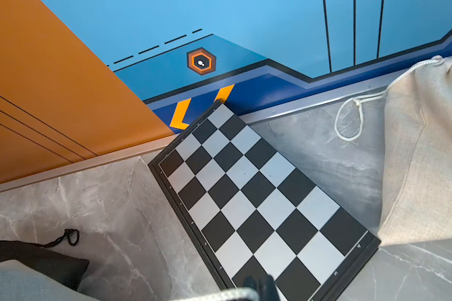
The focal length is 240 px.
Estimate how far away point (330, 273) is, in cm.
24.9
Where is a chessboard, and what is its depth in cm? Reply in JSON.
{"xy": [263, 222], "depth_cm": 29.6}
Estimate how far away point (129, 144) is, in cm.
52.8
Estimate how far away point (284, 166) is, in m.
0.323
